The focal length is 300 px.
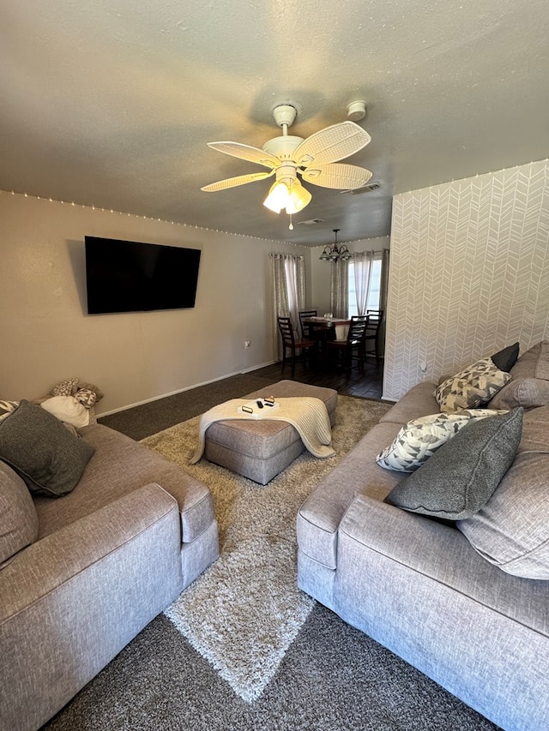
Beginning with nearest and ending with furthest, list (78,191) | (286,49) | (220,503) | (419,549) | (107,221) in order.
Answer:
(419,549) < (286,49) < (220,503) < (78,191) < (107,221)

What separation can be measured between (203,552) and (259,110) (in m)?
2.39

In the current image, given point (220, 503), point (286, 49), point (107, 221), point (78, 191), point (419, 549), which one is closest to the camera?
point (419, 549)

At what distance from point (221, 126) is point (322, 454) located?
2.41 metres

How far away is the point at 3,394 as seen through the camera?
2857 millimetres

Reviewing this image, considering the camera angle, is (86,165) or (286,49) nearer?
(286,49)

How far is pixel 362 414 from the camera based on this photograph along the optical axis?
331 centimetres

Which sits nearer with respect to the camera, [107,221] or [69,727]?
[69,727]

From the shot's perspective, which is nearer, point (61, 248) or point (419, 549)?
point (419, 549)

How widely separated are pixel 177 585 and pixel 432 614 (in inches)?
41.2

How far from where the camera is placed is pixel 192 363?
14.7ft

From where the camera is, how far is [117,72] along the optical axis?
1373 mm

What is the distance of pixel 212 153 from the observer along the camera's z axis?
7.06 ft

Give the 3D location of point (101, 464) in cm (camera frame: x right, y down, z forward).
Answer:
(-95, 55, 163)

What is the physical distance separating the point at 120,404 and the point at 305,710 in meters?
3.46

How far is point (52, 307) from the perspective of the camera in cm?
308

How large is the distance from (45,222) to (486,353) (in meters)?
4.69

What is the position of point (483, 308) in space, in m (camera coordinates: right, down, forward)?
(2.16, -0.59, 3.06)

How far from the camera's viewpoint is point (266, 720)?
97 cm

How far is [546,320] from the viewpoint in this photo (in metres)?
2.79

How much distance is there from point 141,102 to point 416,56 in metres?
1.37

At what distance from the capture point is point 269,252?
548cm

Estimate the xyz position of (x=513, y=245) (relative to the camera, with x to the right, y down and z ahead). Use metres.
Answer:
(2.27, -1.14, 2.82)
